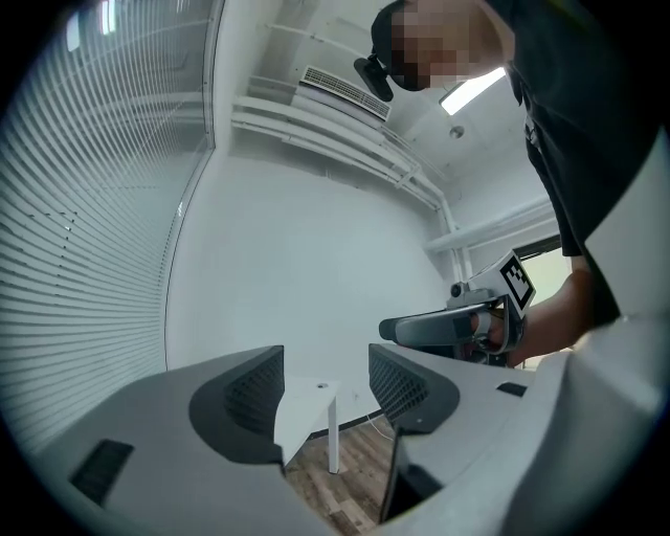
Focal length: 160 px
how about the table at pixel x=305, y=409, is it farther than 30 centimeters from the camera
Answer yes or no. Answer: Yes
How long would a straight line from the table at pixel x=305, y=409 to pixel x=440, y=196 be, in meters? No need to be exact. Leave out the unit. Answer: 2.87
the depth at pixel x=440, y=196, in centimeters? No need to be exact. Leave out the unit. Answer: 204
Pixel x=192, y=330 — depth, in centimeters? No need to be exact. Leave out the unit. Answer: 75
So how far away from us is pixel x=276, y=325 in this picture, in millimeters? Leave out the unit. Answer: 1067
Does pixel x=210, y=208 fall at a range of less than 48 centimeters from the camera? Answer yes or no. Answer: No
